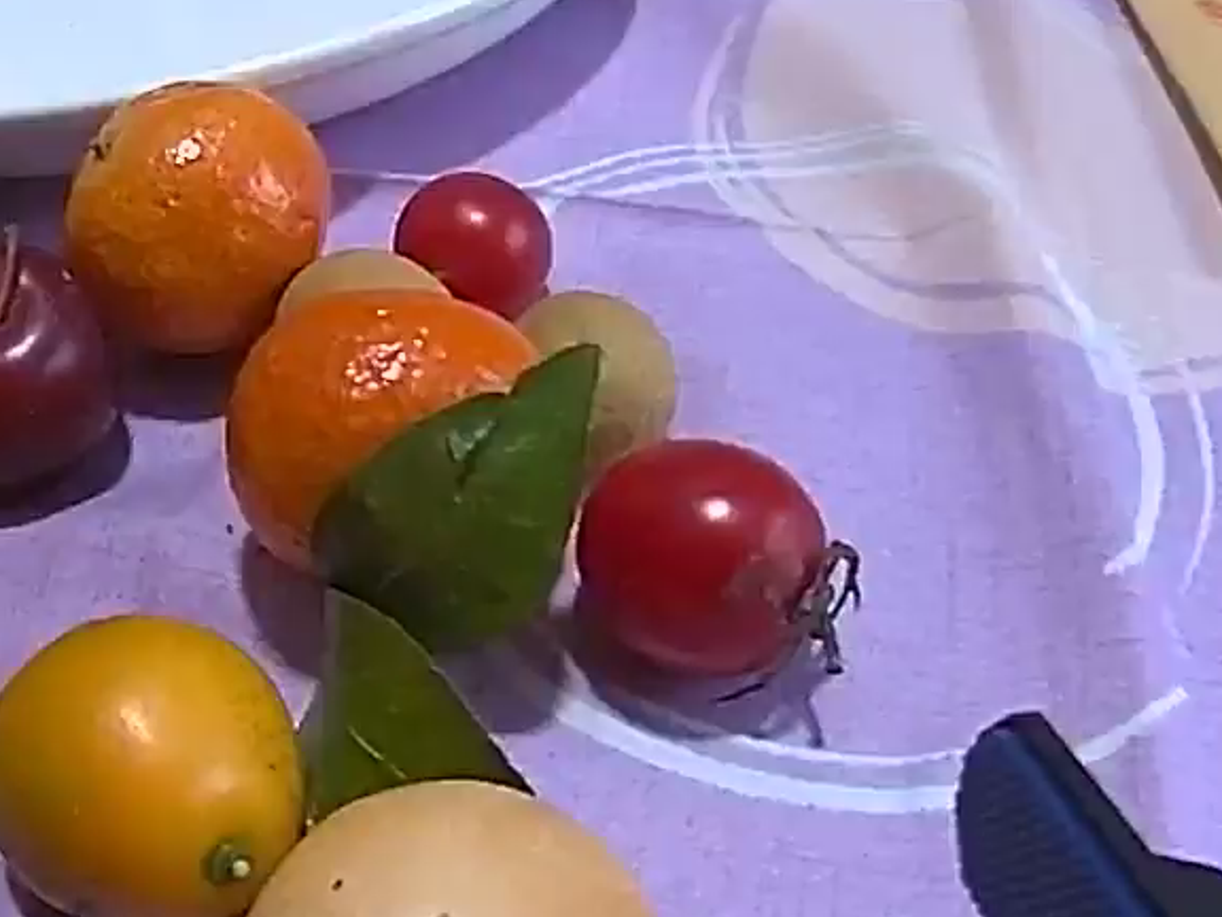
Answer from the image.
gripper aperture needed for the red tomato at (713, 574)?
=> 3.6 cm
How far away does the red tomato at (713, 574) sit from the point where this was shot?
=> 15.6 cm
